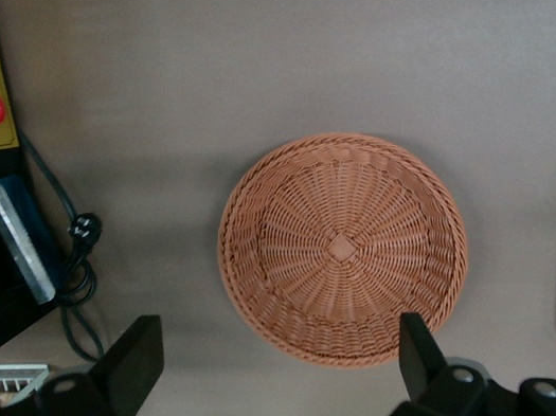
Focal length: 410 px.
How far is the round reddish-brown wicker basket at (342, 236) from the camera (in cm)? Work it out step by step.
Physical size ≈ 29.1 cm
Opposite edges: (240, 314), (442, 183)
Size in pixels = √((442 - 240)² + (314 - 183)²) = 241 px
Depth = focal length × physical size / size in pixels = 410 × 29.1 / 241 = 49.5 cm
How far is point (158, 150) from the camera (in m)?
0.530
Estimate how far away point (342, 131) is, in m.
0.505
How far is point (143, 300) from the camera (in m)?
0.581
